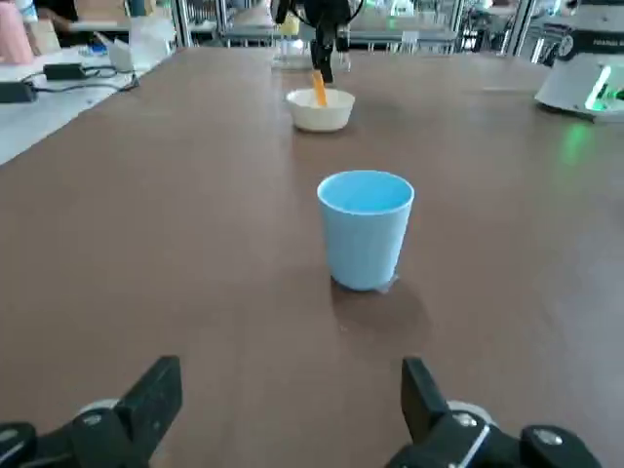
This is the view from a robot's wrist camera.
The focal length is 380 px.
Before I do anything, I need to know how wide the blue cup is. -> About 62 mm
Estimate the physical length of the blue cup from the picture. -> About 100 mm
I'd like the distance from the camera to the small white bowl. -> About 628 mm
